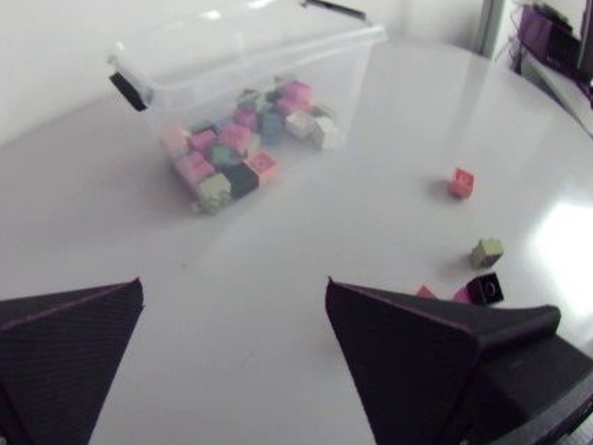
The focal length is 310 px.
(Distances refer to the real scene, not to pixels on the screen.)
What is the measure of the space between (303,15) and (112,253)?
1.323 feet

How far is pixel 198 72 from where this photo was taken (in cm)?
35.9

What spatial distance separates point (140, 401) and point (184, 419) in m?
0.044

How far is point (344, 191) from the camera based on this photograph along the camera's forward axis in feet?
1.260

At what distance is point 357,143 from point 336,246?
182 millimetres

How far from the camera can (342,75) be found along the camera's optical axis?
1.048ft

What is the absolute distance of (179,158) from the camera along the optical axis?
0.287 metres

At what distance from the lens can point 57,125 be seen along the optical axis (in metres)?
0.464

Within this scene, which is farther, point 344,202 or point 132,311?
point 344,202

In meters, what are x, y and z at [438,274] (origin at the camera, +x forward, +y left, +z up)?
(0.321, -0.160, -0.057)

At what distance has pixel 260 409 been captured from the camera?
0.760ft

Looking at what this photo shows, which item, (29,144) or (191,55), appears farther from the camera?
(29,144)

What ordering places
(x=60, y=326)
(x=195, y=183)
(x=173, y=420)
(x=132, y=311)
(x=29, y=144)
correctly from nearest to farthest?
1. (x=60, y=326)
2. (x=132, y=311)
3. (x=173, y=420)
4. (x=195, y=183)
5. (x=29, y=144)

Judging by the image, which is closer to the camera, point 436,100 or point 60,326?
point 60,326

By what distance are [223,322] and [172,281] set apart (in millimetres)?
70

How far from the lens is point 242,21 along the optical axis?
1.163 ft

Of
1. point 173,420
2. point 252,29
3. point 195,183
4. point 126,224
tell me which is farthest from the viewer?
point 252,29

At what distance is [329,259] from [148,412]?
0.760 ft

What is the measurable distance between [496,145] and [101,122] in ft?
2.357

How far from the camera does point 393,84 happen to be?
565 millimetres

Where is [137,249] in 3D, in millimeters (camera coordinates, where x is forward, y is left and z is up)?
(315, 175, -32)

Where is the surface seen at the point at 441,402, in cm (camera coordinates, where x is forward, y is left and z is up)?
(5.3, -3.2, -3.7)

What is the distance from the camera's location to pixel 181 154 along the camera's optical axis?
26.8 cm
